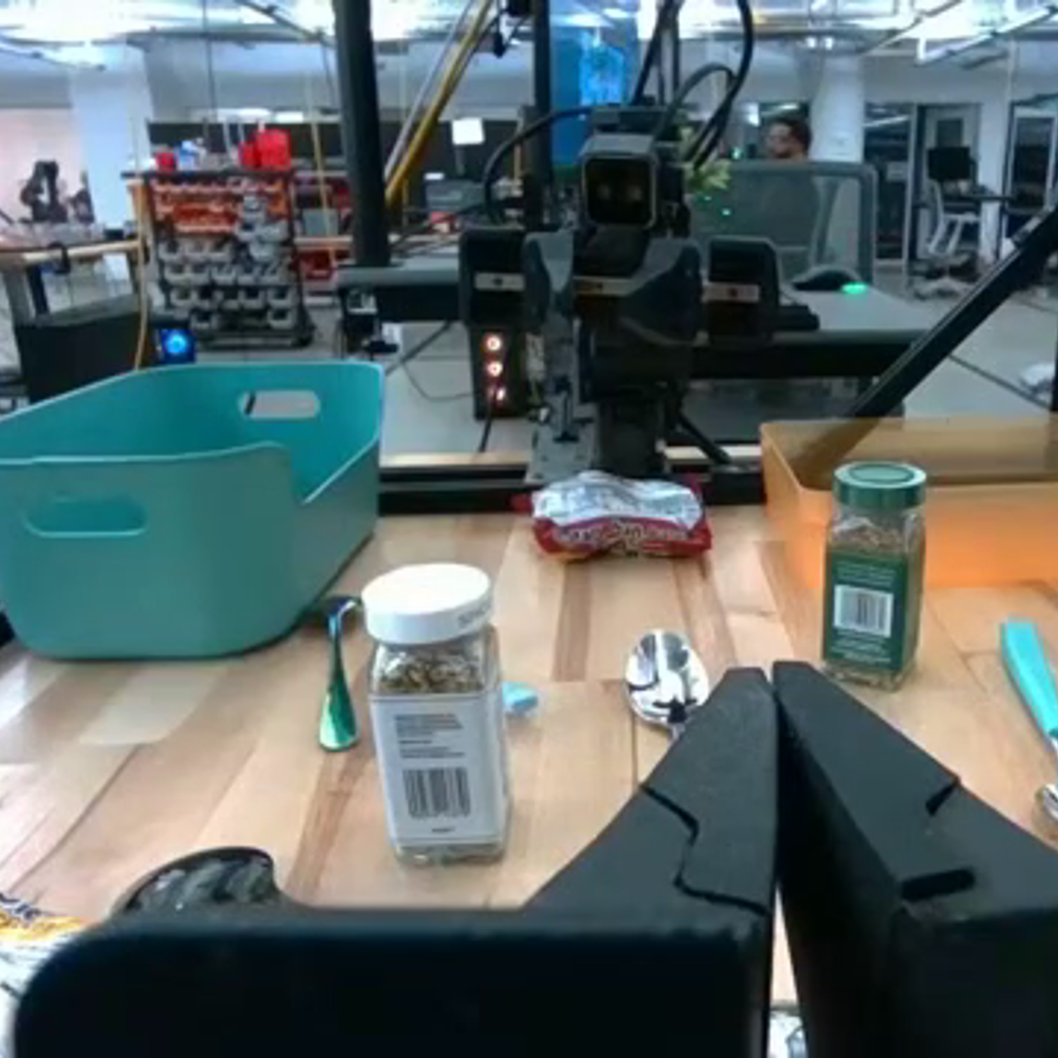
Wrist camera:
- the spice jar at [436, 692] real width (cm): 4.6
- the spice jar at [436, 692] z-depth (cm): 33.4
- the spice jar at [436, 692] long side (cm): 11.3
